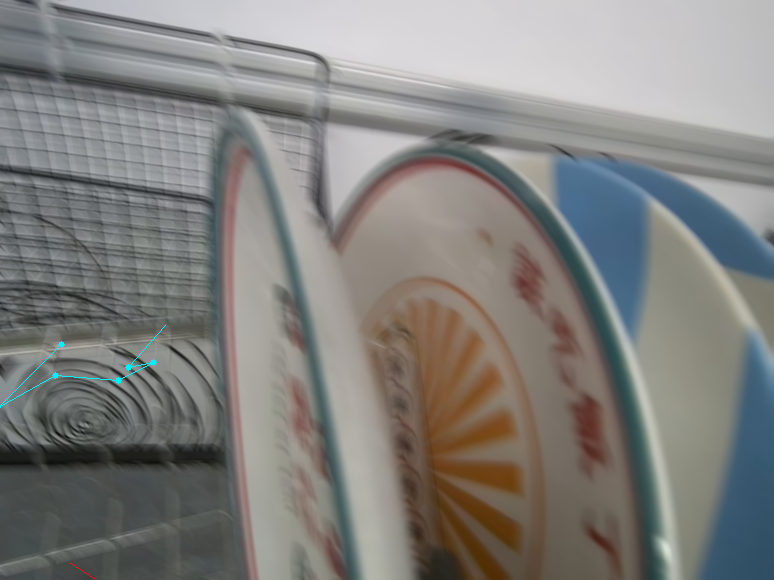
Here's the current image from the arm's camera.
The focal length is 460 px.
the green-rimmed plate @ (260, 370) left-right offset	6 cm to the left.
